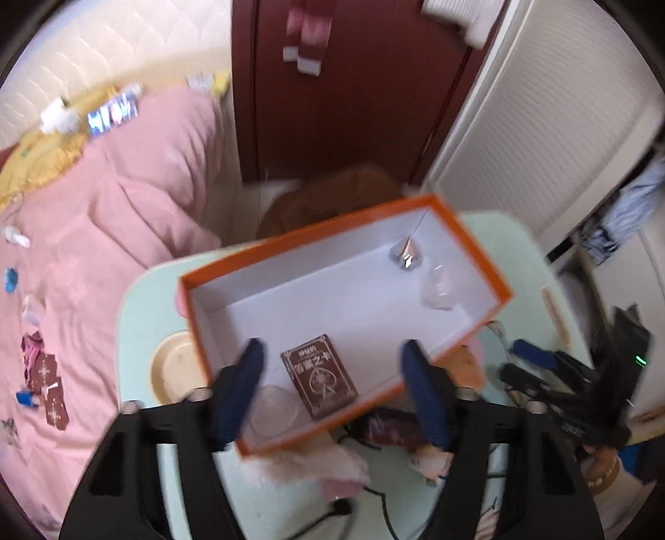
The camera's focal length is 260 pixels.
How far is point (426, 255) located from point (375, 335)?
A: 1.0 in
B: 2.1 in
C: 4.4 in
Answer: C
Point (375, 335) nearer to the lens than point (213, 370)?
A: No
B: Yes
Answer: A
So which is further, point (426, 255) or point (334, 343)?
A: point (334, 343)
B: point (426, 255)
Answer: B
camera to point (495, 276) distance pls
A: 1.7 in
B: 3.6 in
C: 7.7 in
Answer: C
Point (485, 361) — depth?
A: 17.6 in
B: 8.7 in
C: 4.3 in
Answer: B
